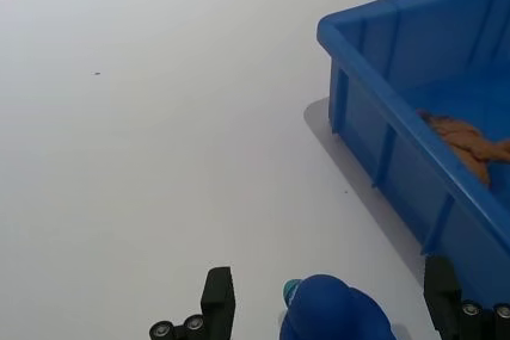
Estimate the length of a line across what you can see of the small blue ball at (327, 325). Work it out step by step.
True span: about 4.3 cm
Edges: (281, 327), (390, 323)
Span in the image = sqrt((390 - 281)^2 + (327 - 323)^2) = 109 px
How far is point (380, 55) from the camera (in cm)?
27.8
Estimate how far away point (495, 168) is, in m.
0.272
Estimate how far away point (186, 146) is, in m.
0.279
